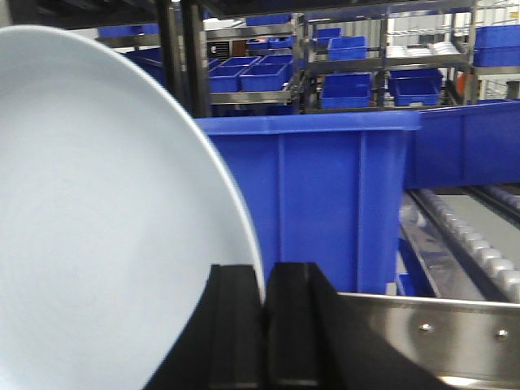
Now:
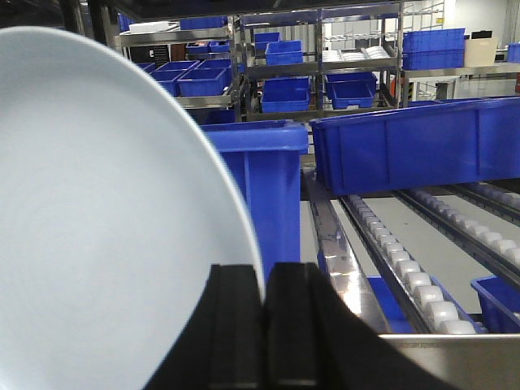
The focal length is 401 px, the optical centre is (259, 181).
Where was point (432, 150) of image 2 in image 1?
[512, 147]
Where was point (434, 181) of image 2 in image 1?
[512, 179]
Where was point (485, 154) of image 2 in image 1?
out of view
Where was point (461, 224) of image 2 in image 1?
out of view
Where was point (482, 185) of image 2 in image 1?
out of view
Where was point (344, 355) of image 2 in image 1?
on the gripper
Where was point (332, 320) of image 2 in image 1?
on the gripper
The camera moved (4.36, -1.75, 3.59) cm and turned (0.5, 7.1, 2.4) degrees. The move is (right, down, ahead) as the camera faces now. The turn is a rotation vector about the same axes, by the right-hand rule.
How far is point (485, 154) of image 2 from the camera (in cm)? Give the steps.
Same point in image 1: out of view, so can't triangulate
Depth ~ 86.9 cm
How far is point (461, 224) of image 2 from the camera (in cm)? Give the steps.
Same point in image 1: out of view, so can't triangulate
Depth ~ 65.7 cm
